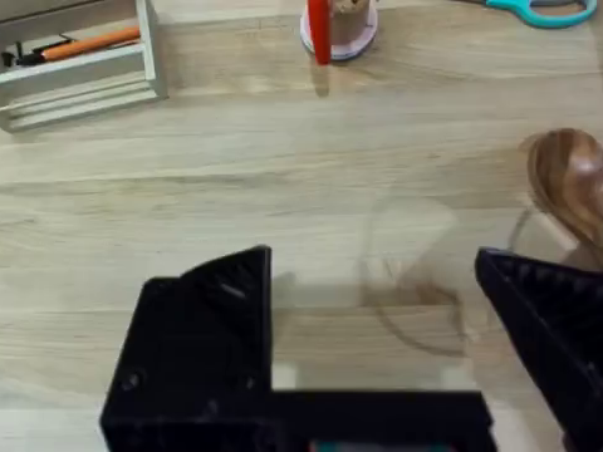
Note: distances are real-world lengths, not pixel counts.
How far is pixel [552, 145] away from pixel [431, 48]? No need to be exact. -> 16 cm
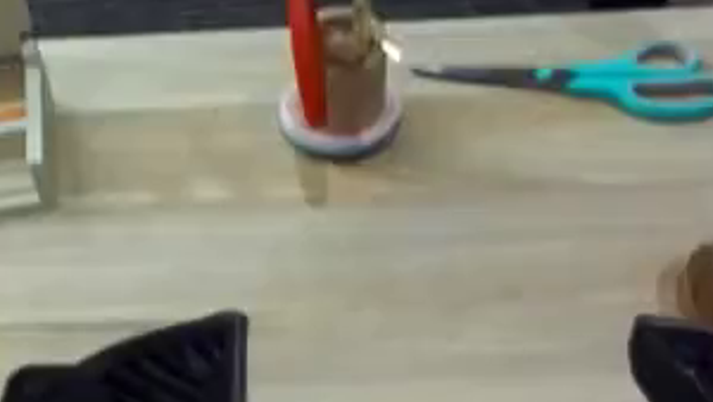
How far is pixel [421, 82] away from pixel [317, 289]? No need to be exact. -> 20 cm
